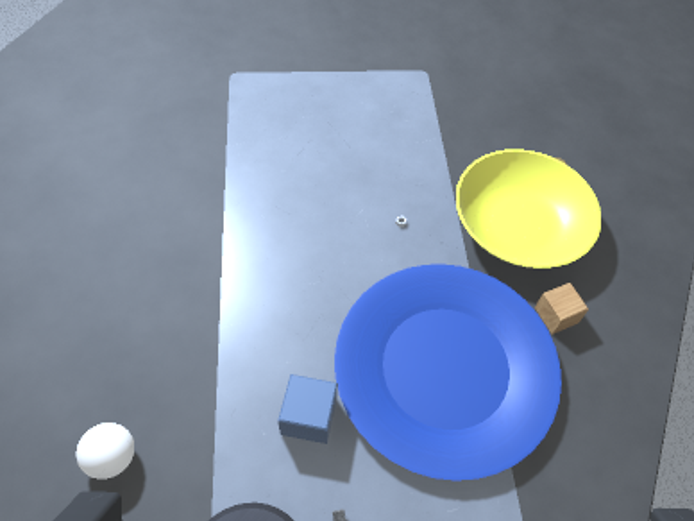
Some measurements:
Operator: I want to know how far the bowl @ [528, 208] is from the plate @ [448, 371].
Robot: 0.205 meters.
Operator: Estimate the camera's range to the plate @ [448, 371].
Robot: 0.541 meters.
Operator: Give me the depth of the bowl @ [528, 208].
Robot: 0.637 meters.
